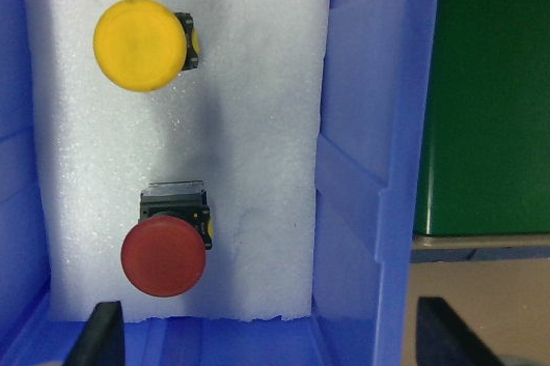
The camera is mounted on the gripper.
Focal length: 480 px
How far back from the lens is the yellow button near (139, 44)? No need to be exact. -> about 198 mm
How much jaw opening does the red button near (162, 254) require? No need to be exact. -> about 37 mm
